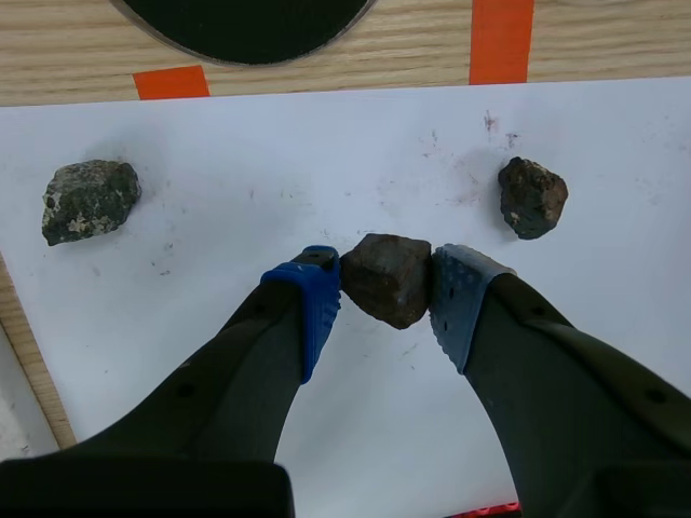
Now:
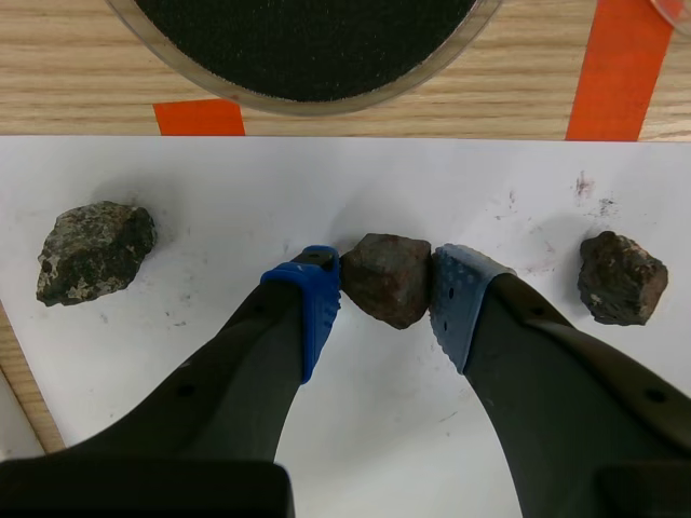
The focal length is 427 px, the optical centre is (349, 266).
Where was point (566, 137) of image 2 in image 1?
[469, 83]
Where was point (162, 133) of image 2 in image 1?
[141, 98]
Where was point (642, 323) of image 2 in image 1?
[552, 227]
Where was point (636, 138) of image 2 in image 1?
[525, 80]
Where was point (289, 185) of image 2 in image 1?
[250, 137]
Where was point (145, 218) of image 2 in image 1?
[130, 171]
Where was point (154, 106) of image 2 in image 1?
[134, 75]
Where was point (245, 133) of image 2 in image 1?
[210, 94]
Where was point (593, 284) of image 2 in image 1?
[509, 203]
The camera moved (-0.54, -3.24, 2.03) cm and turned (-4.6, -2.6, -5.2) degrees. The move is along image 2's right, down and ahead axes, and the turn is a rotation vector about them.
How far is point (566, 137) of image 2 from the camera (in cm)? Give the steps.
Match in image 1: (469, 83)
Lens distortion: small
Corrected for the turn = (469, 83) rotated by (4.6, 2.6, 5.2) degrees = (514, 51)
Disparity in y = 51 − 137 = -86 px
Pixels from centre = 51 − 266 = -215 px
Depth = (focal length × move down − pixels from centre × move ahead) ÷ disparity = (427 × (-3.24) − (-215) × 2.03) ÷ (-86) = (-1383.48 − (-436.45)) ÷ (-86) = -947.03 ÷ (-86) = 11.0 cm
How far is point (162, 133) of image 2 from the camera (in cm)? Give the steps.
Match in image 1: (141, 98)
Lens distortion: small
Corrected for the turn = (141, 98) rotated by (4.6, 2.6, 5.2) degrees = (175, 43)
Disparity in y = 43 − 133 = -90 px
Pixels from centre = 43 − 266 = -223 px
Depth = (focal length × move down − pixels from centre × move ahead) ÷ disparity = (427 × (-3.24) − (-223) × 2.03) ÷ (-90) = (-1383.48 − (-452.69)) ÷ (-90) = -930.79 ÷ (-90) = 10.3 cm
